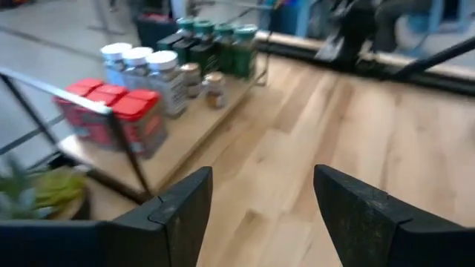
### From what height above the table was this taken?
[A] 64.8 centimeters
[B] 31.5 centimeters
B

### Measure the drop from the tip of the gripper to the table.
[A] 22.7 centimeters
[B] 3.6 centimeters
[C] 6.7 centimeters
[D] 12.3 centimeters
A

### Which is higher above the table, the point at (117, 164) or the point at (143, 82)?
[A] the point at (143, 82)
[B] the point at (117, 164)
A

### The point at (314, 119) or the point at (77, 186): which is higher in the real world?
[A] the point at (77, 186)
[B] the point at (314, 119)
A

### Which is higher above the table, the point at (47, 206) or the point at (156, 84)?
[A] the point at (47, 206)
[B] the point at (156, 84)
B

